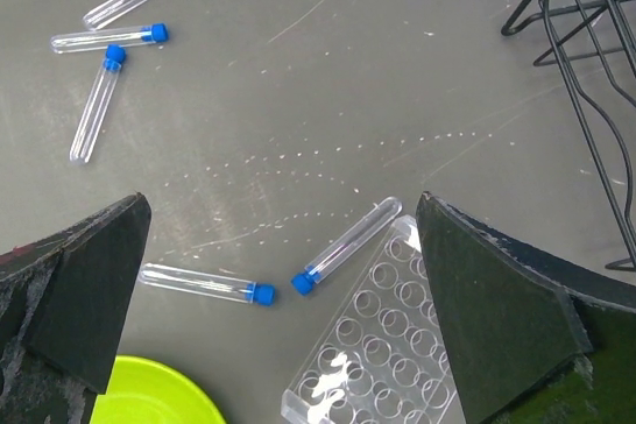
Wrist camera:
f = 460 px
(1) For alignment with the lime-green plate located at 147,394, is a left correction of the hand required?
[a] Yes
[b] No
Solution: a
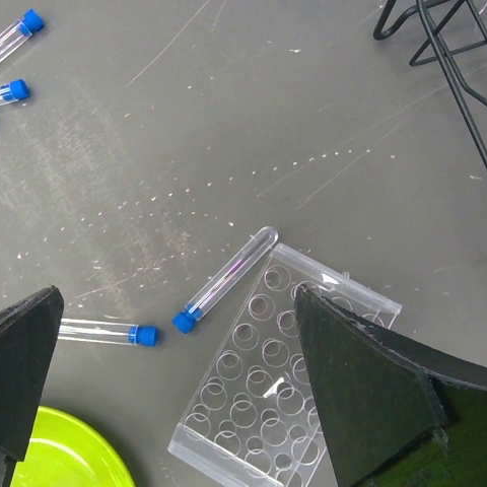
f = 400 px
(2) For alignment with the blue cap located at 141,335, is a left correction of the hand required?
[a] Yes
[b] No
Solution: a
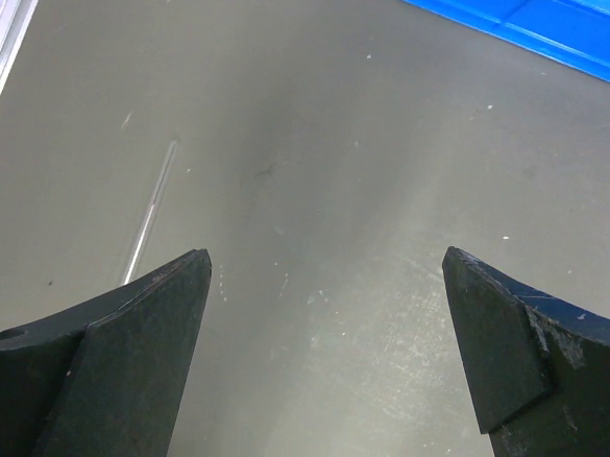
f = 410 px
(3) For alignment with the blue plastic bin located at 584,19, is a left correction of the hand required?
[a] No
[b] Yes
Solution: a
